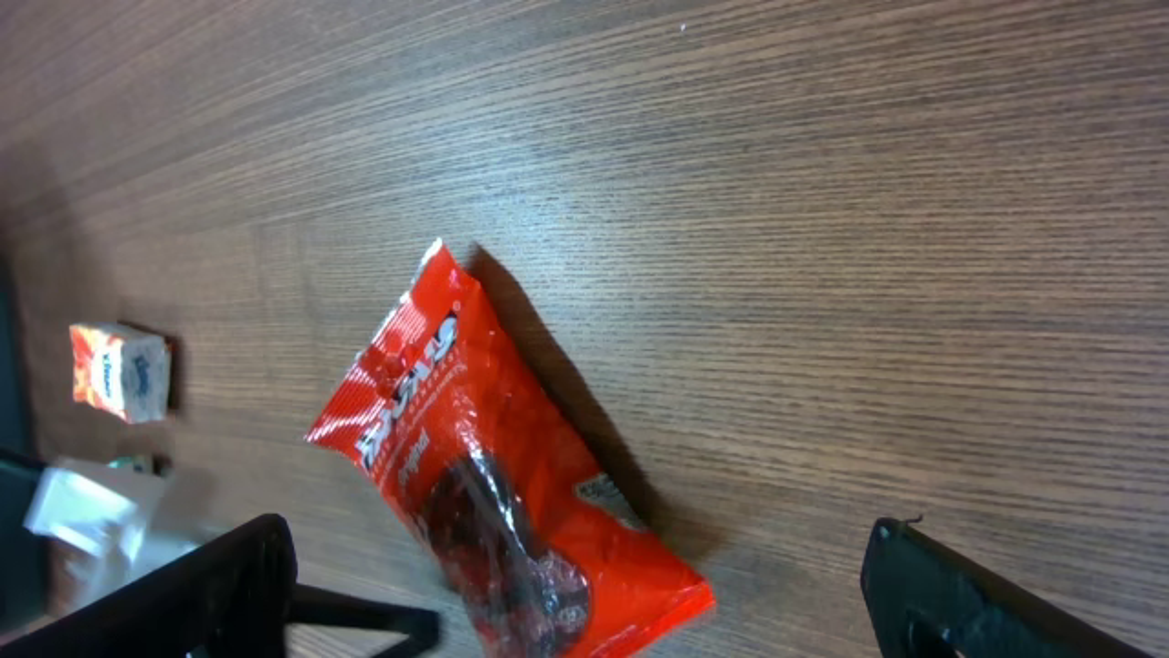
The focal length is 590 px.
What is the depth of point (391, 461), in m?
0.232
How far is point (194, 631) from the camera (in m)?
0.071
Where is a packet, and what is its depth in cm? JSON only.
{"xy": [444, 421], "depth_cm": 21.5}
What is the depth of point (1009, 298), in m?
0.156
